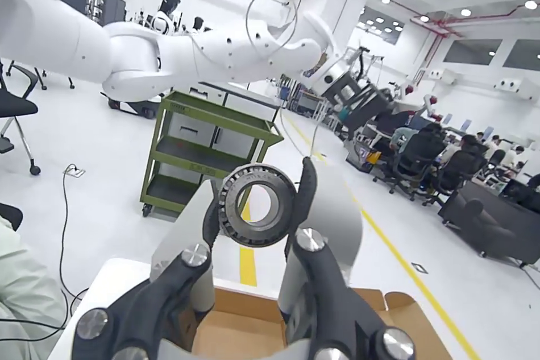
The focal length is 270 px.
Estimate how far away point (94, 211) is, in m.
1.647
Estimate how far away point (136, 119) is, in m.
3.189
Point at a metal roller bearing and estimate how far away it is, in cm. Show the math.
Pixel: (264, 233)
Endpoints: (249, 246), (262, 164)
Span in the image = sqrt((262 - 249)^2 + (246 - 164)^2) = 83 px
Actual span: about 3.8 cm
Distance = focal length * actual span / span in the image = 270 * 3.8 / 83 = 12.4 cm
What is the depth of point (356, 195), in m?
3.169
